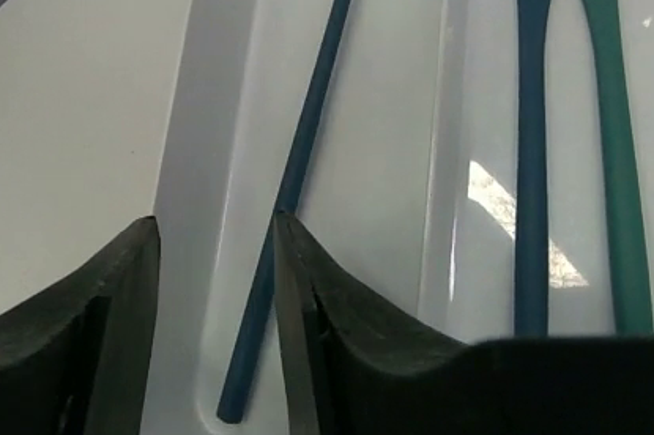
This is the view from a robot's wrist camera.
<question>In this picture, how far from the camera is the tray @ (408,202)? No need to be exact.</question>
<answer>188 mm</answer>
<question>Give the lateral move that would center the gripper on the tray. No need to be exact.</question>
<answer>right: 57 mm</answer>
